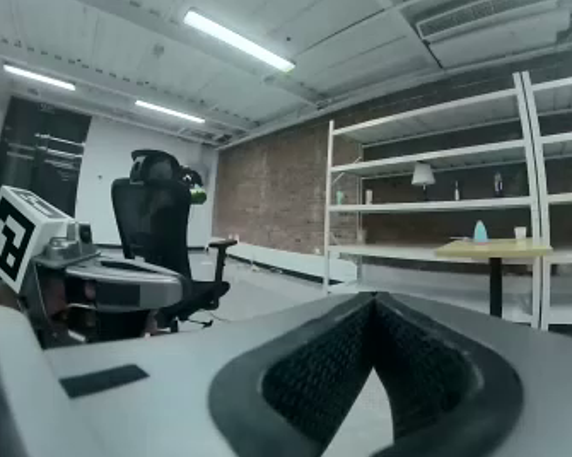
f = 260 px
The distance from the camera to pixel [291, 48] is 2.637 m.
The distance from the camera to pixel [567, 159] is 1.278 m.
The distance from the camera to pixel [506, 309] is 1.493 m.
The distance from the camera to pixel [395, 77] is 2.825 m.
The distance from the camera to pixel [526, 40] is 1.203 m.
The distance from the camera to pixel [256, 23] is 2.251 m.
